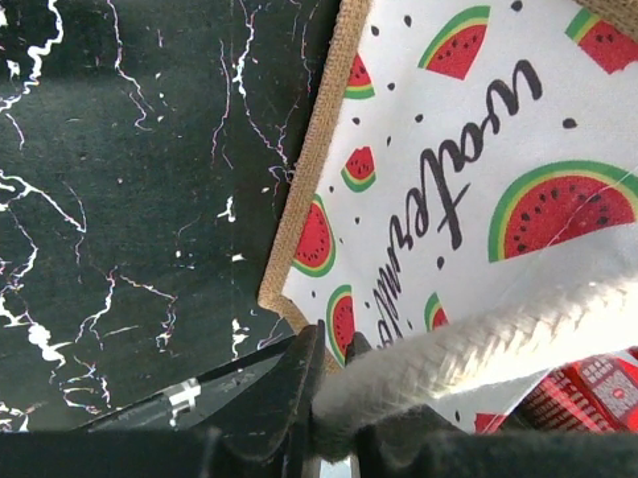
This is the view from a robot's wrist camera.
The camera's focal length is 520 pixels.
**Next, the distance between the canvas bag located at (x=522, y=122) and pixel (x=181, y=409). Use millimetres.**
292 mm

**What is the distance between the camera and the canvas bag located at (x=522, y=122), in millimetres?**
151 mm

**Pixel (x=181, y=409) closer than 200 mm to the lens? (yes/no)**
no

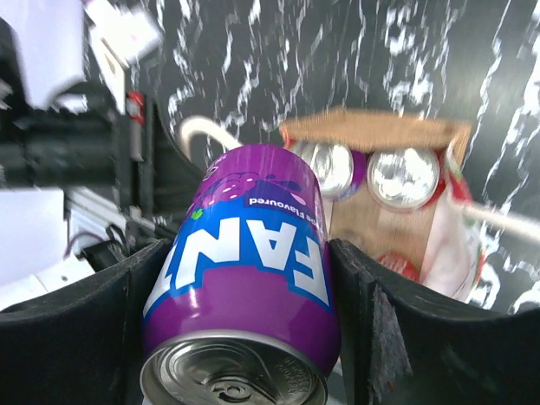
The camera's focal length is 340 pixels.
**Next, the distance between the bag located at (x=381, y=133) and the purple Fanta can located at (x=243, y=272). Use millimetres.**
216 mm

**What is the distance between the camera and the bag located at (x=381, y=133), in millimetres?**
273 mm

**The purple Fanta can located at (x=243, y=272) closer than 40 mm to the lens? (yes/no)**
no

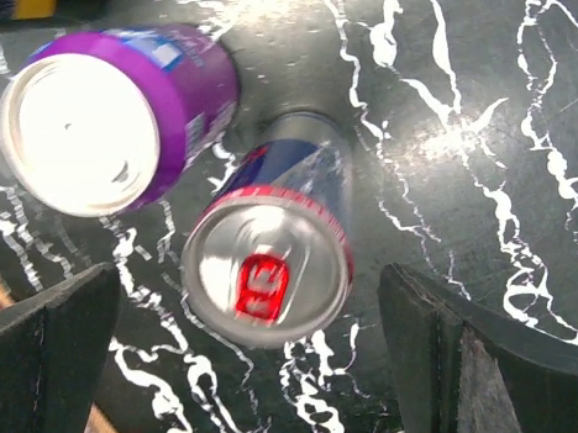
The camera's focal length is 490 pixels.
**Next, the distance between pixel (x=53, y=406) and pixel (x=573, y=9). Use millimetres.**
263 mm

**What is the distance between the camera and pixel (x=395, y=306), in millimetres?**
135 mm

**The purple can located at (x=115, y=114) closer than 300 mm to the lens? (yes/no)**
yes

